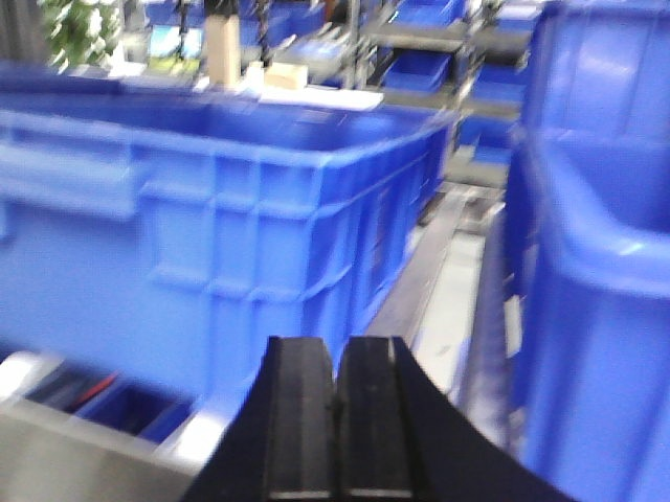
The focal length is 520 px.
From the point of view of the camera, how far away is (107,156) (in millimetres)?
294

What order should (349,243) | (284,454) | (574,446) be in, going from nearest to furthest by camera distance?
(284,454) → (574,446) → (349,243)

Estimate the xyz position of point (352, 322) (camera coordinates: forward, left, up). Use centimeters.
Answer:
(39.7, -1.3, -6.8)

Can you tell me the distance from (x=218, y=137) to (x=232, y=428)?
66.4cm

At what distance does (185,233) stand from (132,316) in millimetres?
73

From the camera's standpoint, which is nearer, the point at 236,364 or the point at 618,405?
the point at 618,405

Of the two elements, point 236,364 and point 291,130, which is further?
point 291,130

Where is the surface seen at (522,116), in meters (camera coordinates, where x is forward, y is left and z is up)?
(0.655, -0.236, 0.148)

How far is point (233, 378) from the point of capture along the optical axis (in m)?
0.314

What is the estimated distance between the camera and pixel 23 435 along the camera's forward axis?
28.2cm

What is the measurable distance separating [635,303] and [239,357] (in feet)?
0.690

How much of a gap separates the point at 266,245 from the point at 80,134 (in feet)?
0.390

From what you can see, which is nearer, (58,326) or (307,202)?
(307,202)

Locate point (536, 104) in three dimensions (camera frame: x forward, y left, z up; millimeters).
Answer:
(614, -237, 153)

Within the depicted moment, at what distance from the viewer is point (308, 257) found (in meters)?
0.285

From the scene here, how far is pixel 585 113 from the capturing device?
1.921 feet

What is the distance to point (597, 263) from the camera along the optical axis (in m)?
0.179

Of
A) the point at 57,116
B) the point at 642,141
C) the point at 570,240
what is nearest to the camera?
the point at 570,240

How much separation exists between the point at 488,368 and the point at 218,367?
0.763 feet

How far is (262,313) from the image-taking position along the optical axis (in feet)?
0.972

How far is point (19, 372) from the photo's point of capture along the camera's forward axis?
36.0 centimetres

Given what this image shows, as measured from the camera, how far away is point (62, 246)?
325 mm

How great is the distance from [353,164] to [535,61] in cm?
42.1
